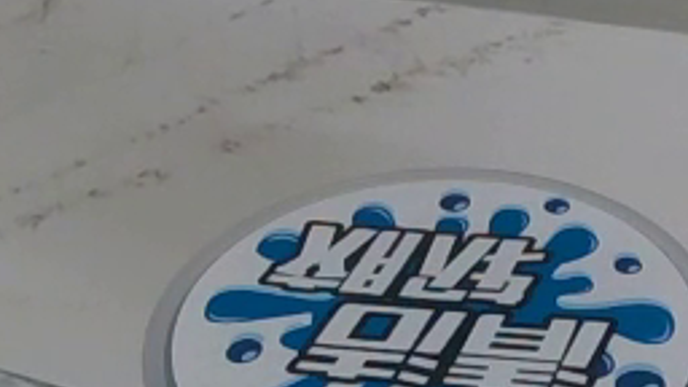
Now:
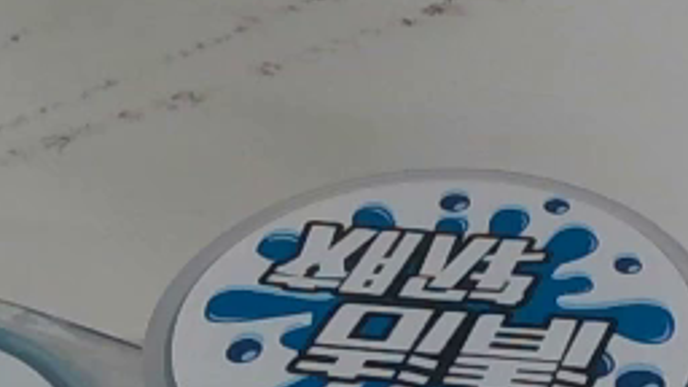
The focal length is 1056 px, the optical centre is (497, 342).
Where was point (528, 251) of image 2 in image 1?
moved
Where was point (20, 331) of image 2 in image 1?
out of view
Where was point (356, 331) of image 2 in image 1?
moved
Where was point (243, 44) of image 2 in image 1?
[204, 122]
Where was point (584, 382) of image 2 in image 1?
moved
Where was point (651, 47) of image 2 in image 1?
[584, 114]
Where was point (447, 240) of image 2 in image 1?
moved
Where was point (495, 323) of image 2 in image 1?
moved
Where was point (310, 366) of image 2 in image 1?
moved
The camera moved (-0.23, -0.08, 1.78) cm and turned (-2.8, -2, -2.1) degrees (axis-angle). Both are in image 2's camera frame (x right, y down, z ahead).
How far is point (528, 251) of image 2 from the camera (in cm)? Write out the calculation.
Same point in image 1: it moved, so can't triangulate
Estimated depth ~ 12.2 cm
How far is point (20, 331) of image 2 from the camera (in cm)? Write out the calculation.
Same point in image 1: out of view, so can't triangulate
Estimated depth ~ 15.9 cm
